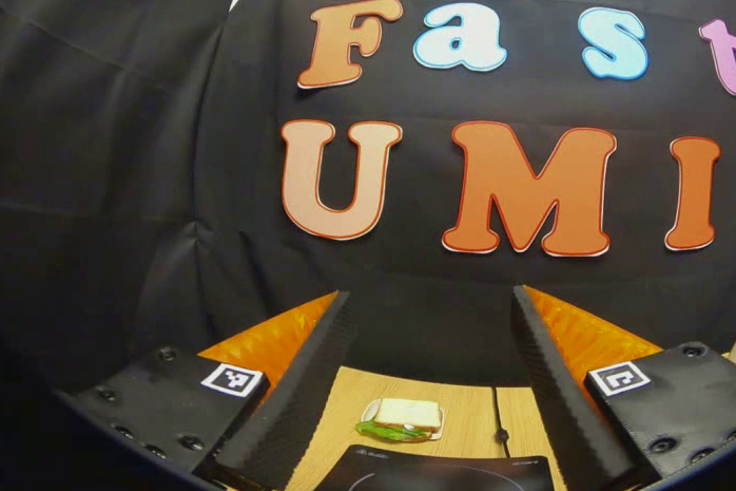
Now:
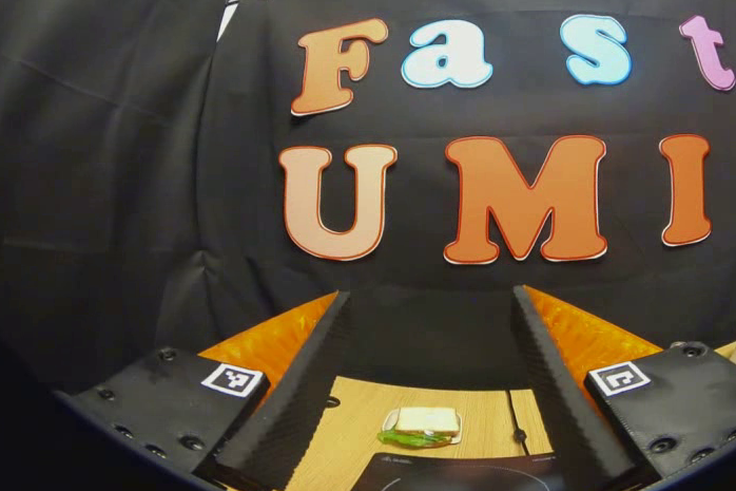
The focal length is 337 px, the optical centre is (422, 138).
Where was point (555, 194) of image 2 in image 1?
[560, 187]
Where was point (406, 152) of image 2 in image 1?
[412, 132]
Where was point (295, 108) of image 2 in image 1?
[302, 80]
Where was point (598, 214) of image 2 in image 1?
[603, 211]
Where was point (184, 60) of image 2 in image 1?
[193, 29]
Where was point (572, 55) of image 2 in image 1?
[588, 47]
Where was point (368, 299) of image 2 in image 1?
[361, 282]
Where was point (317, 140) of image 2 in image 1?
[322, 115]
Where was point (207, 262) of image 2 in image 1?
[199, 233]
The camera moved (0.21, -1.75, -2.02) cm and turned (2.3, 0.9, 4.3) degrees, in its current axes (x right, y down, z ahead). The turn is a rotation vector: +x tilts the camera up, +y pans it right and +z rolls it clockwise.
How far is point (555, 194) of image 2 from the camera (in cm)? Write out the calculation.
In image 1: (560, 187)
Lens distortion: too large to triangulate
Depth by eye ≈ 66.0 cm
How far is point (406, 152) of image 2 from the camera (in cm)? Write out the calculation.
In image 1: (412, 132)
Lens distortion: small
With the camera's turn undone = (412, 132) rotated by (-2.3, -0.9, -4.3) degrees = (407, 146)
Shift in y = 146 - 152 = -6 px, too small to triangulate
Depth by eye ≈ 75.3 cm
